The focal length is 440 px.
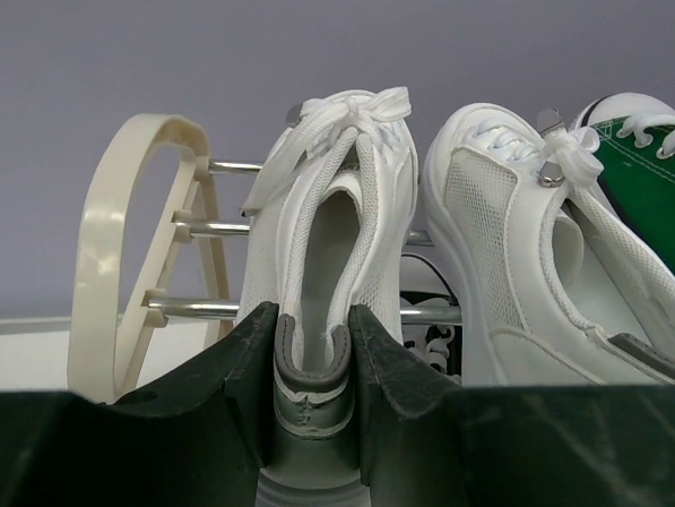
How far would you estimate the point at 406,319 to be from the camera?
0.22 meters

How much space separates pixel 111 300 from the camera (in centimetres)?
15.1

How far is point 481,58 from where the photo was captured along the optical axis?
1.339 ft

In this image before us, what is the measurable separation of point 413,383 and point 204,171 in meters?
0.24

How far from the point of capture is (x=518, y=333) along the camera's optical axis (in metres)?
0.15

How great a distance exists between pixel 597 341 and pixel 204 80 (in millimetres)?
378

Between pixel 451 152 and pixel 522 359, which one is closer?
pixel 522 359

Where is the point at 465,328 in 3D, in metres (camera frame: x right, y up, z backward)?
(0.057, -0.034, -0.199)

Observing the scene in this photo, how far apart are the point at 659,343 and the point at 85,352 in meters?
0.20

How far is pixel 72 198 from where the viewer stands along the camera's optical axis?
469 millimetres

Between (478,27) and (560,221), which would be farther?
(478,27)

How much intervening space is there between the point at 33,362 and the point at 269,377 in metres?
0.57

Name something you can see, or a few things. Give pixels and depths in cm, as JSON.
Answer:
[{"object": "white sneaker", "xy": [329, 234], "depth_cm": 16.9}]

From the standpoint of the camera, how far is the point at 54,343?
0.56 metres

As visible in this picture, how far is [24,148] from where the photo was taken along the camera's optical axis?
0.42m

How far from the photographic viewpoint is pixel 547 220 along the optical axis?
0.504 ft

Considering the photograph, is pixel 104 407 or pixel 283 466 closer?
pixel 104 407

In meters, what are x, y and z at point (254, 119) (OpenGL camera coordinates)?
(-0.080, 0.129, -0.427)
